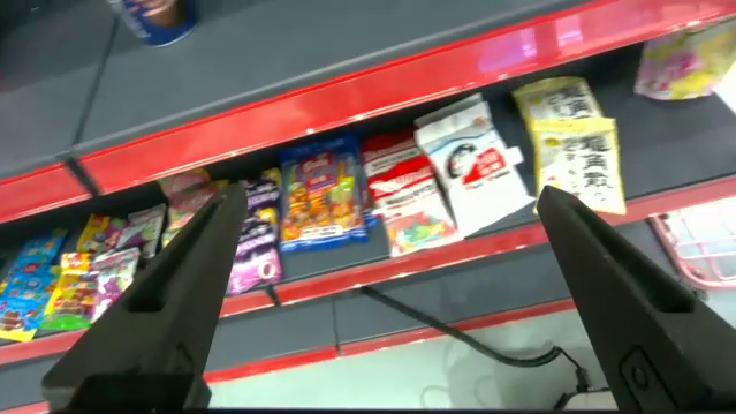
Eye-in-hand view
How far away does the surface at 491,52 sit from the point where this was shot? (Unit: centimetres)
30.9

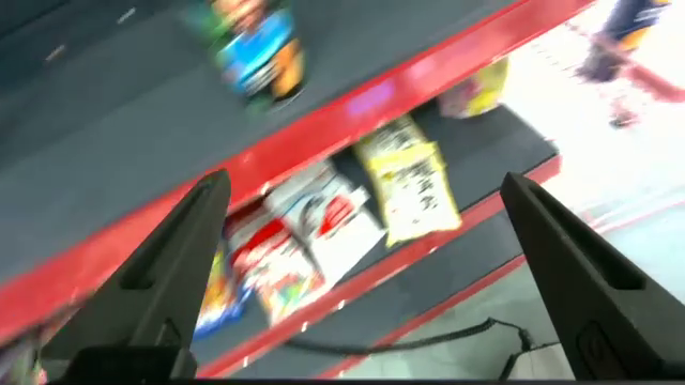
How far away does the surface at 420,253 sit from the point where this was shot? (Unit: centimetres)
66.8

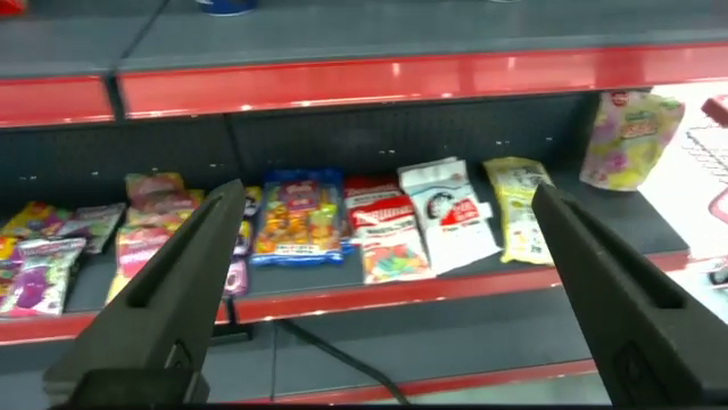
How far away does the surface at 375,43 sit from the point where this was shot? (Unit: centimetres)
36.7

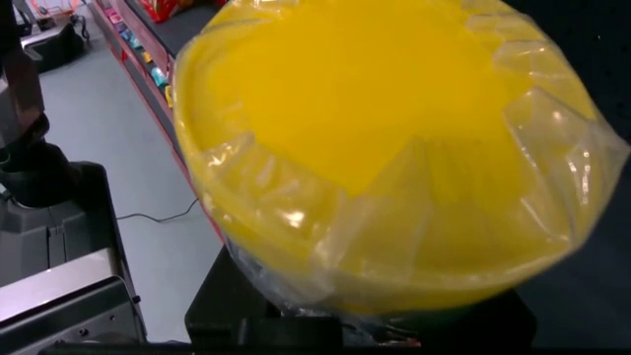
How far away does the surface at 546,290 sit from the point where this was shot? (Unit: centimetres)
25.7

